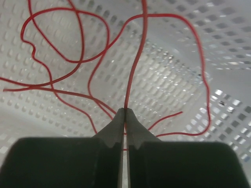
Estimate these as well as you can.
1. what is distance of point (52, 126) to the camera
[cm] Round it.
It's 22 cm away.
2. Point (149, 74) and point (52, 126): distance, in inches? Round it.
approx 6 in
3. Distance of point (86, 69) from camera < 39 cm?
yes
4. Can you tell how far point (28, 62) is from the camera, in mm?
About 184 mm.
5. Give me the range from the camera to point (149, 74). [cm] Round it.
Approximately 20 cm.
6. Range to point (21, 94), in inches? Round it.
8 in from the camera.
